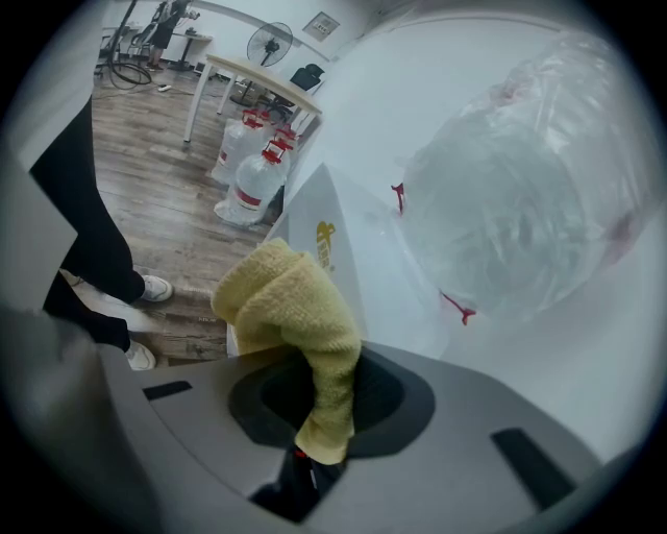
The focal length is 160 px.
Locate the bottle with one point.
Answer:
[521, 199]

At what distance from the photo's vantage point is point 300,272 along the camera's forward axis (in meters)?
0.079

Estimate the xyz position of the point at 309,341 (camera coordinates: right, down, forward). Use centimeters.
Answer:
(-1.3, 4.1, 7.7)

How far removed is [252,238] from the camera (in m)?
0.980

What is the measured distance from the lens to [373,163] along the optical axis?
540 mm

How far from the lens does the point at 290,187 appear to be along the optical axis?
118.9cm

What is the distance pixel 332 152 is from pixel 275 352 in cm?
98.8

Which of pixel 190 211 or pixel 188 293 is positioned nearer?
pixel 188 293

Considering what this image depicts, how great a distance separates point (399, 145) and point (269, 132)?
930 millimetres

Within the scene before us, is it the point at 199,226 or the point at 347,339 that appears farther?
the point at 199,226

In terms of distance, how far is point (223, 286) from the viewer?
0.079 m

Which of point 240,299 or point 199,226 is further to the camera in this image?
point 199,226

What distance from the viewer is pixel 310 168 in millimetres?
984

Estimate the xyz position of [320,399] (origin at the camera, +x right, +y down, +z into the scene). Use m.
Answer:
(-0.008, 0.085, 0.080)

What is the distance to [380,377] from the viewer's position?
0.067m

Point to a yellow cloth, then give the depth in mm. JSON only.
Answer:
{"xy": [294, 310], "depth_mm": 75}

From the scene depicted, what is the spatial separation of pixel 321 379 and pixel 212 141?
189.0 centimetres

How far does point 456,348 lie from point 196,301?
963mm

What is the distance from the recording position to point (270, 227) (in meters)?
1.119
